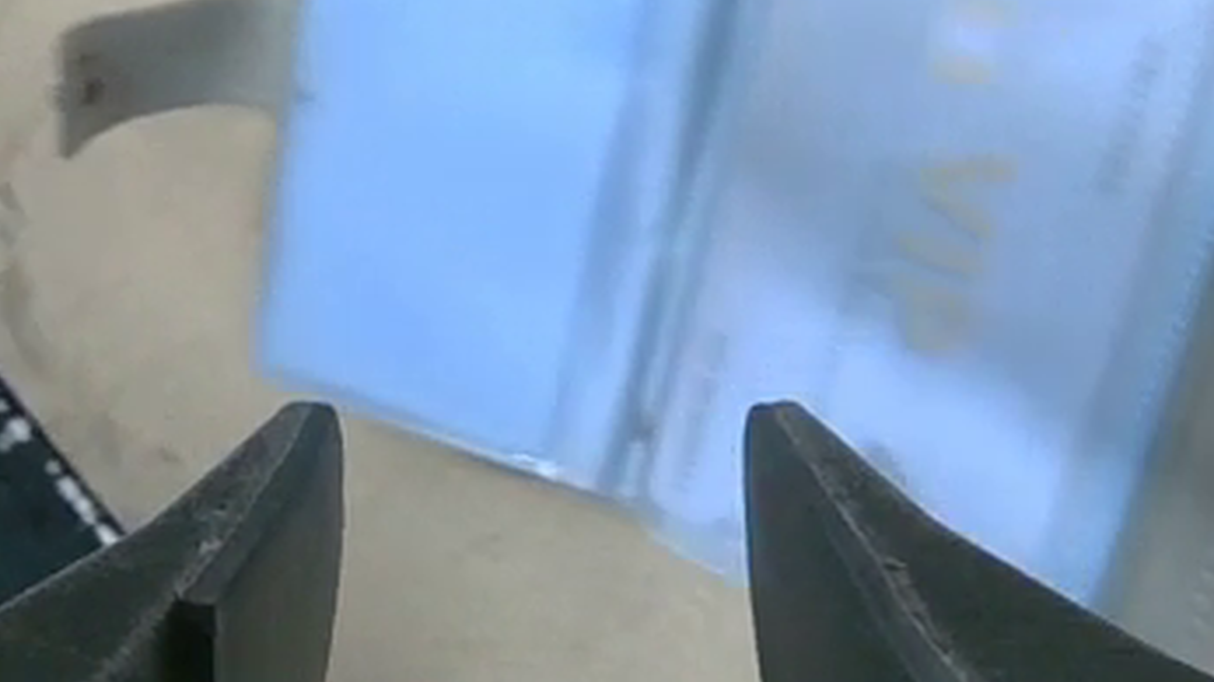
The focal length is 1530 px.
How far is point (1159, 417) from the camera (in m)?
0.182
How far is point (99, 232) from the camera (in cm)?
30.6
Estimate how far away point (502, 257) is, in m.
0.231
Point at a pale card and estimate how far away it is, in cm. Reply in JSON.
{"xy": [1009, 218], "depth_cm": 18.3}
